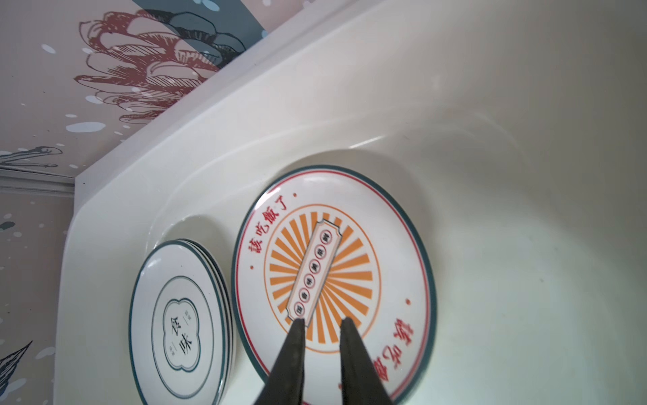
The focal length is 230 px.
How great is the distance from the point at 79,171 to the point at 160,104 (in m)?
0.36

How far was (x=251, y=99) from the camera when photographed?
0.458 ft

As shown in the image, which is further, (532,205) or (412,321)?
(412,321)

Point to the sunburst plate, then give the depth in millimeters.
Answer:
[336, 259], 187 millimeters

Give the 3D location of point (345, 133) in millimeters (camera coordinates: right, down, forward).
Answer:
(17, -45, 168)

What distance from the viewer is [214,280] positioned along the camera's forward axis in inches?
8.83

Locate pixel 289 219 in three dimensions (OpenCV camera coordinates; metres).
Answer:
(-0.030, 0.018, 0.213)

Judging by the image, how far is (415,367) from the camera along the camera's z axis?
0.495 feet

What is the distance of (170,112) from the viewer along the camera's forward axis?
349 mm

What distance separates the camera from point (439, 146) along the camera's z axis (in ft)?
0.52

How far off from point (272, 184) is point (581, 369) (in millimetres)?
230

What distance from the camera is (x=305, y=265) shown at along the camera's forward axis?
0.20m

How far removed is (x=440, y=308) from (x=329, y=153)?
13.1 centimetres

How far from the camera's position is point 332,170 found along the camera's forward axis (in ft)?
0.62

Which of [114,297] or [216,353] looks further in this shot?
[114,297]

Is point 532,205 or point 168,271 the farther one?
point 168,271

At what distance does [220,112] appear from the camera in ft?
0.49

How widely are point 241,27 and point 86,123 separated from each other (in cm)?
33.2
